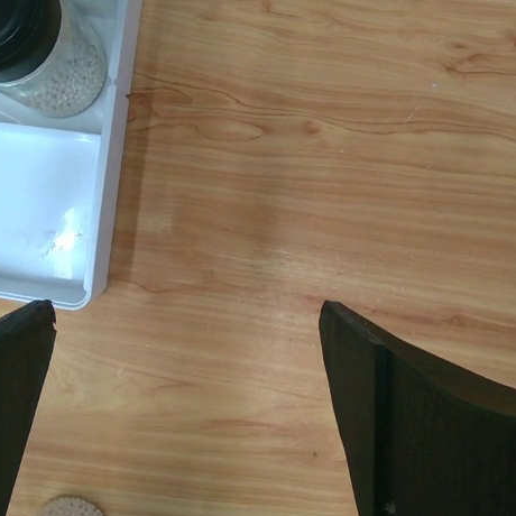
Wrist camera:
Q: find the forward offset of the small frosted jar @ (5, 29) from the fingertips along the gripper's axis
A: Roughly 12.2 cm.
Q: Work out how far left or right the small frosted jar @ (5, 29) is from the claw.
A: Just about 8.0 cm to the left.
